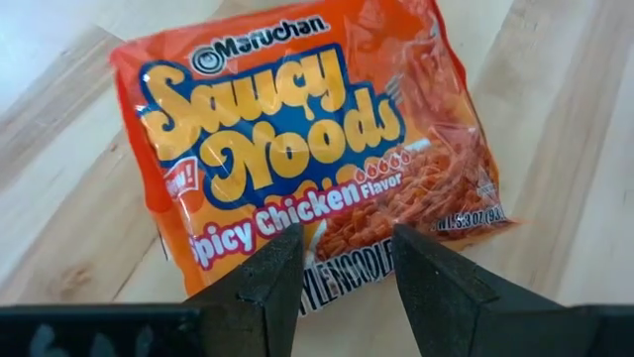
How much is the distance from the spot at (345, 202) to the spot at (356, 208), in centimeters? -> 0.4
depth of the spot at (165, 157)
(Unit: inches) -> 3.9
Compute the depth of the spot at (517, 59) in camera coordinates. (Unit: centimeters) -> 17.5
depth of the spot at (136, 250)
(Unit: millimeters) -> 132
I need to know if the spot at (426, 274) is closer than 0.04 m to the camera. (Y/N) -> N
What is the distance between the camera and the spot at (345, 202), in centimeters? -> 10.8
